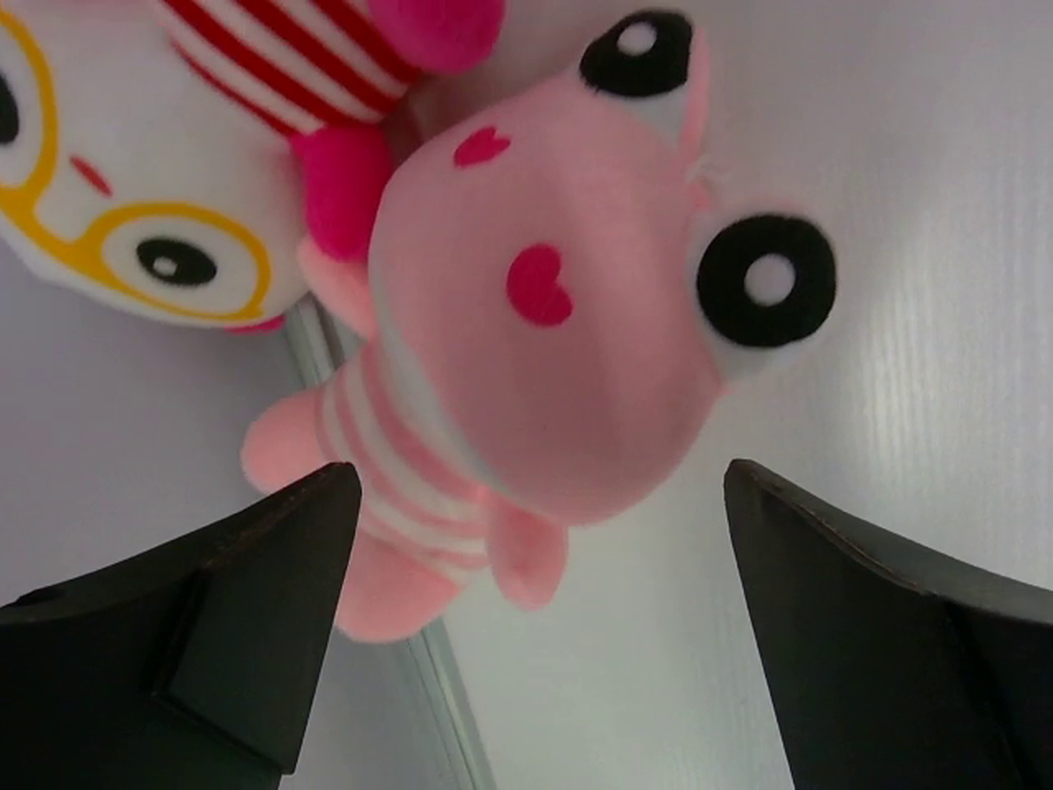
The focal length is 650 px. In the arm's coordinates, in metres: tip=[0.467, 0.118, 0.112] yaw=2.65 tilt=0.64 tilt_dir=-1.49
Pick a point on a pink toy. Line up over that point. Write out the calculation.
Pink toy: pixel (561, 311)
Spot straight below the gripper: (540, 477)
Offset right in the image ≈ 0.006 m
Offset up in the image ≈ 0.040 m
Image right, in the arm's axes = (cos(yaw), sin(yaw)) = (cos(2.65), sin(2.65)) = (-0.882, 0.472)
Image up, in the arm's axes = (-sin(yaw), cos(yaw)) = (-0.472, -0.882)
Move = offset right × image right + offset up × image up = 0.006 × (-0.882, 0.472) + 0.040 × (-0.472, -0.882) = (-0.024, -0.032) m
New position = tip + move = (0.467, 0.118) + (-0.024, -0.032) = (0.443, 0.086) m
Length of the move = √((-0.024)² + (-0.032)²) = 0.040 m
Lined up before moving (within 0.02 m)? 0.040 ≥ 0.02, so no
